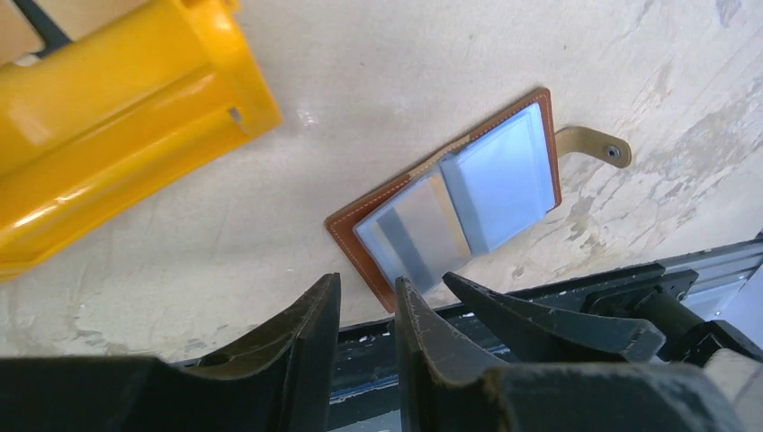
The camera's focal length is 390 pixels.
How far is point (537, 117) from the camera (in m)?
0.237
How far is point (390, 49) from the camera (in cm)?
18.7
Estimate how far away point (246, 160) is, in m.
0.188
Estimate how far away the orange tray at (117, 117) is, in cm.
13.8
